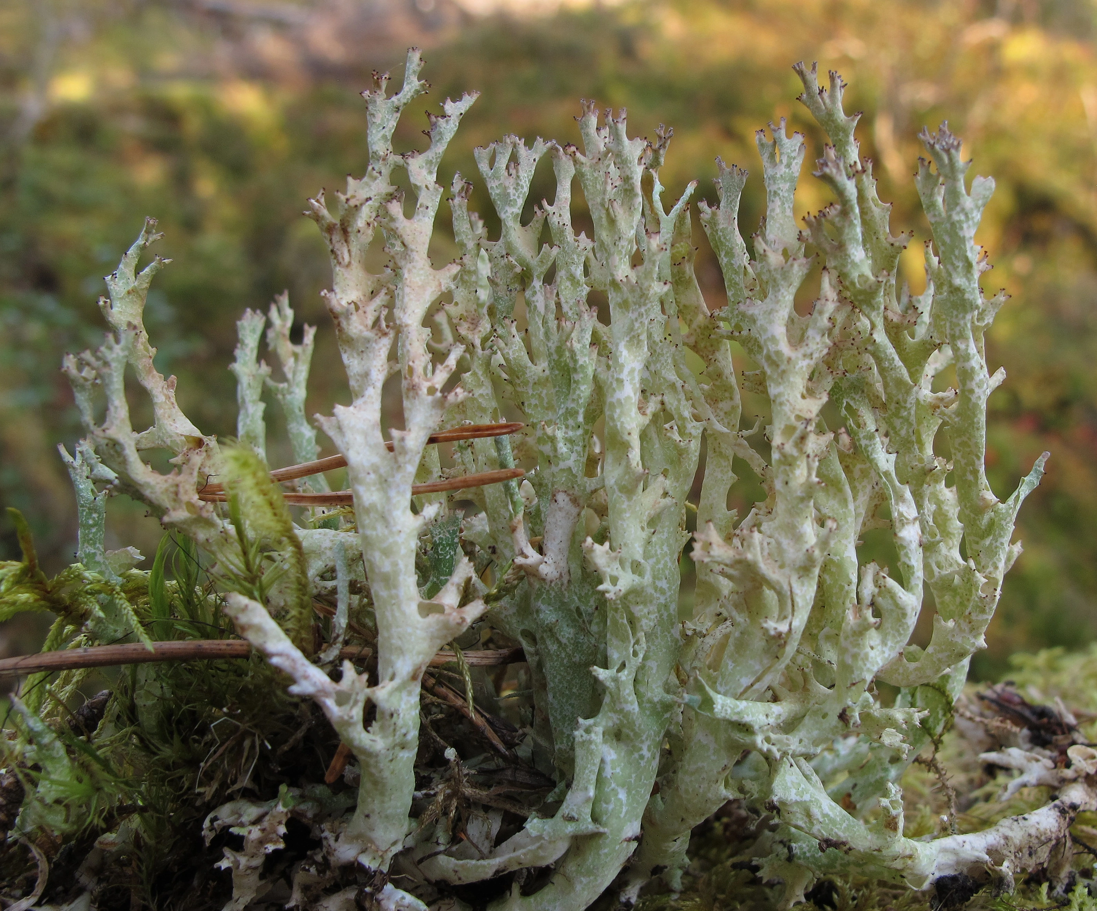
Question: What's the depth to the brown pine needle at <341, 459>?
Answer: 10.9 cm.

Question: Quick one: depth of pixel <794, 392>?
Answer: 9.4 cm.

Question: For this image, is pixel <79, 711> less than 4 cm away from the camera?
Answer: No.

